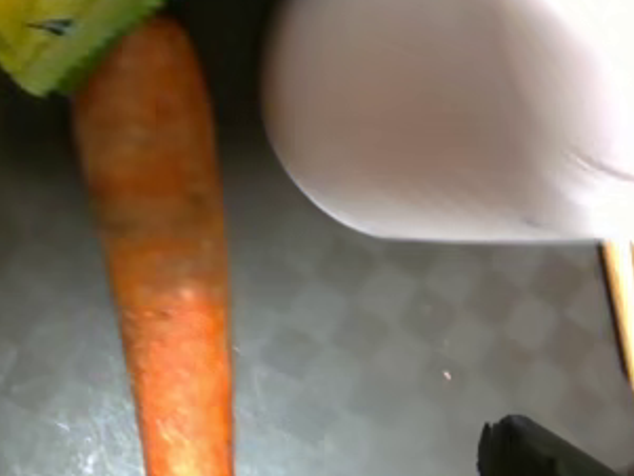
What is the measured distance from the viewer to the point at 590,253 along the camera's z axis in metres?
0.186

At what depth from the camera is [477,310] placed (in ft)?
0.592

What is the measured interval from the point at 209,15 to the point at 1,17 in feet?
0.157

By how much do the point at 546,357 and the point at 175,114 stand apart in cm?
11.6

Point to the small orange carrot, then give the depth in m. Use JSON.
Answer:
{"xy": [163, 298], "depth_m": 0.137}

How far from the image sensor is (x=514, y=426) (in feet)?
0.301

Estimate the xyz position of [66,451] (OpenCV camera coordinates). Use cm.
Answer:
(-6.0, 5.2, 16.0)

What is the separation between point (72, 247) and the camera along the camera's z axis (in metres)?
0.154

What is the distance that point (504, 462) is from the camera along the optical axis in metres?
0.090

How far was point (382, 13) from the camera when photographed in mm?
102

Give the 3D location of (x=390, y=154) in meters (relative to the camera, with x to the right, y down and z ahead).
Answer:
(0.011, -0.013, 0.112)

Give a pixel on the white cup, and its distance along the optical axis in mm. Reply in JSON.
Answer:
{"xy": [561, 34], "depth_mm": 86}

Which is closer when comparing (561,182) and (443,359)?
(561,182)

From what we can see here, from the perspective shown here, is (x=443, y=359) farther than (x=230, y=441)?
Yes

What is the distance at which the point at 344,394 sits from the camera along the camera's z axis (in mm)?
175

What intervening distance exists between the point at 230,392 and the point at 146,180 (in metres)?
0.052

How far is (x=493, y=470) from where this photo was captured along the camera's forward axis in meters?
0.094

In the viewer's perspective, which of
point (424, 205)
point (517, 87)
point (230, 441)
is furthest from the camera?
point (230, 441)
